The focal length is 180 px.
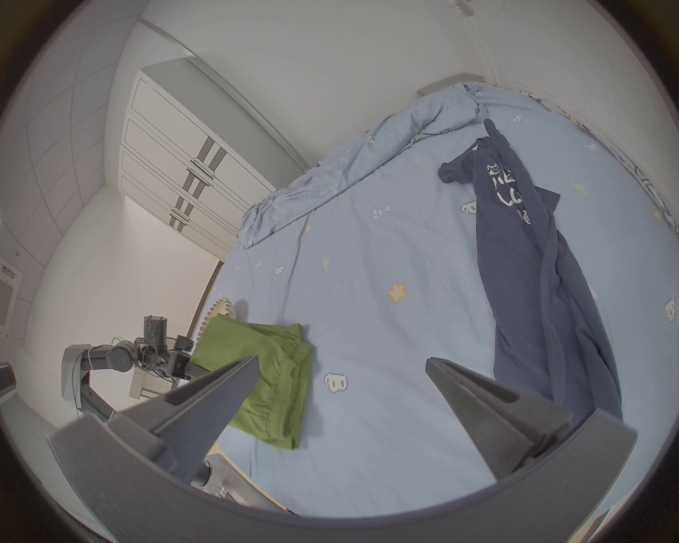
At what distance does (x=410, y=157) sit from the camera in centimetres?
52.4

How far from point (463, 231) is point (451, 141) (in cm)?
38.8

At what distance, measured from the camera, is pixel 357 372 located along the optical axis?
28.6 cm

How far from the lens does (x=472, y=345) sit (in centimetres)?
20.5

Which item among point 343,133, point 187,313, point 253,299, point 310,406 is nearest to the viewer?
point 310,406

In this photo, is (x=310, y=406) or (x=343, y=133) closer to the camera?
(x=310, y=406)

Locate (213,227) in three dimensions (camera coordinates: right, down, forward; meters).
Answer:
(-1.360, -0.480, 1.722)

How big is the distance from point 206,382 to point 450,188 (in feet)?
1.62

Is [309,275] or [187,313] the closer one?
[309,275]

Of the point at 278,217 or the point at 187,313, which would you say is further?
the point at 187,313

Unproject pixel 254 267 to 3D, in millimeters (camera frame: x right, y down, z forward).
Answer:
(-397, -20, 817)

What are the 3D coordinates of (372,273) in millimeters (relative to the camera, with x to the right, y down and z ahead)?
(69, 4, 381)

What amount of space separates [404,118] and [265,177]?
3.500 feet

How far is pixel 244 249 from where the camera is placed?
3.559 ft

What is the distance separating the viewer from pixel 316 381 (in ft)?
1.06

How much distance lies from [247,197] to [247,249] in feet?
2.04

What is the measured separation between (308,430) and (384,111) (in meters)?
1.82

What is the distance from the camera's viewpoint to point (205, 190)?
4.317 feet

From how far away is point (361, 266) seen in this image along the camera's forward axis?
40.9cm

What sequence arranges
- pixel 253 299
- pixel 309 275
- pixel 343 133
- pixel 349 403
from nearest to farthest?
pixel 349 403, pixel 309 275, pixel 253 299, pixel 343 133

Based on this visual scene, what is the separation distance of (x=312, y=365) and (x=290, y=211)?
697mm

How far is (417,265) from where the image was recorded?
32.5 centimetres

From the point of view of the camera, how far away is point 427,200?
15.26 inches
